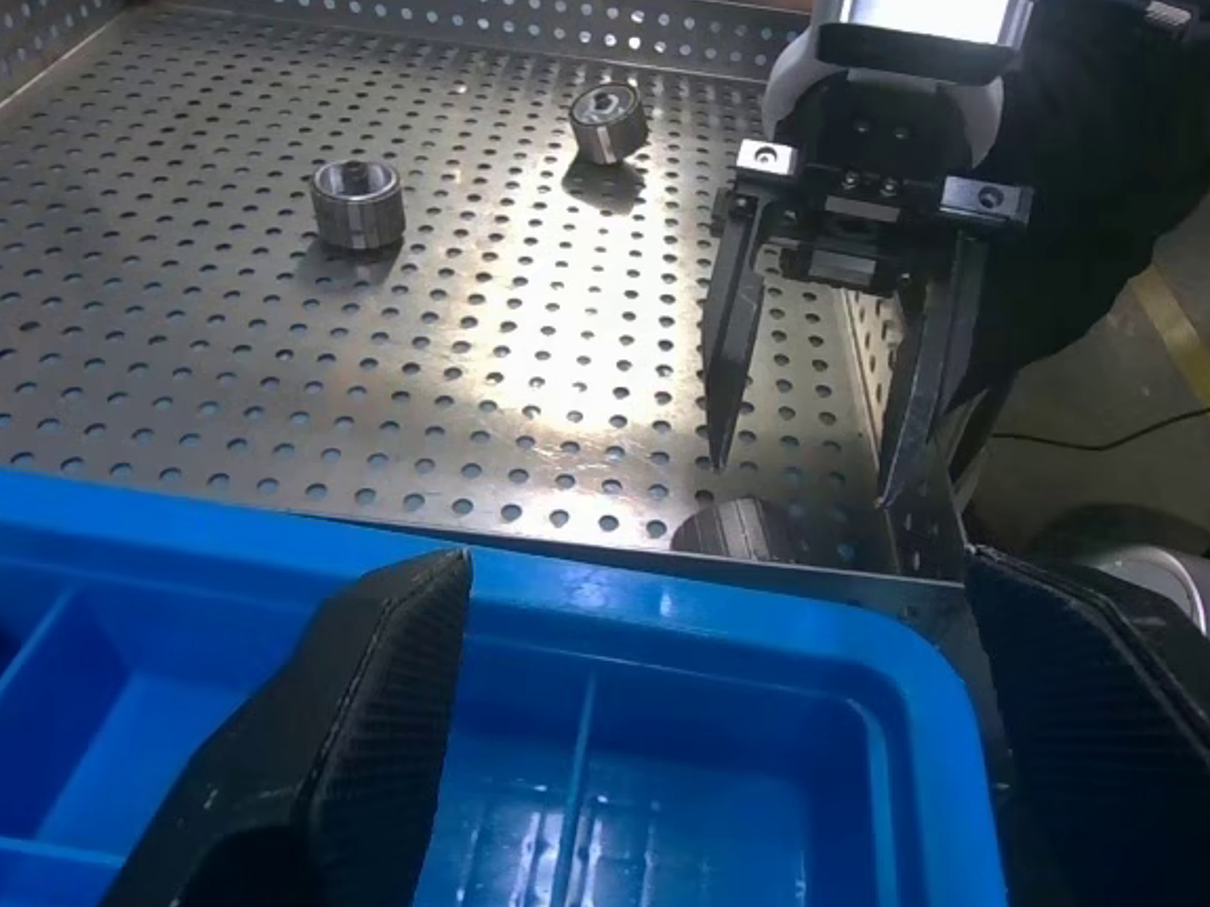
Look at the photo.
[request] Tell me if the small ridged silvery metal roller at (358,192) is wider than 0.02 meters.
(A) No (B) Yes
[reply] B
